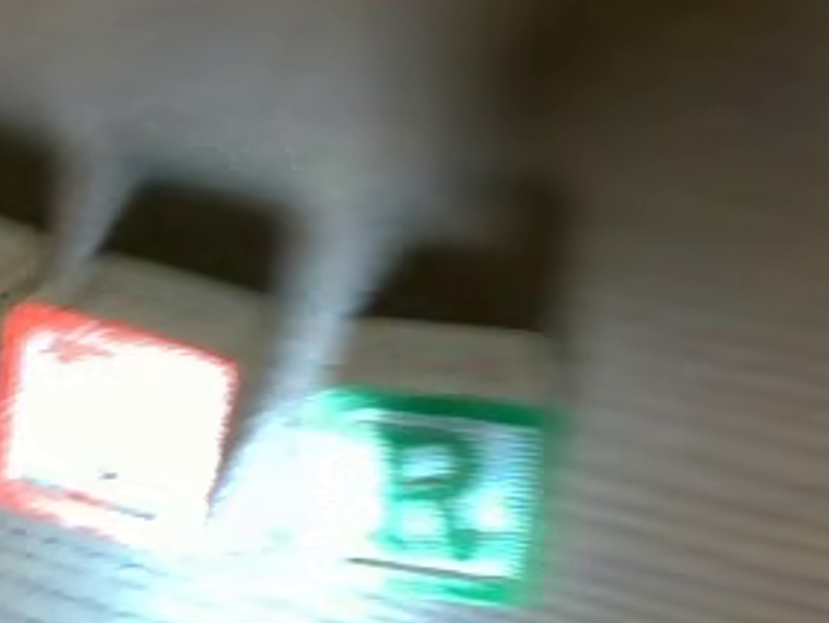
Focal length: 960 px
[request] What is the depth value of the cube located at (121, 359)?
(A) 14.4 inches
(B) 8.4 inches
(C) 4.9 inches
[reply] C
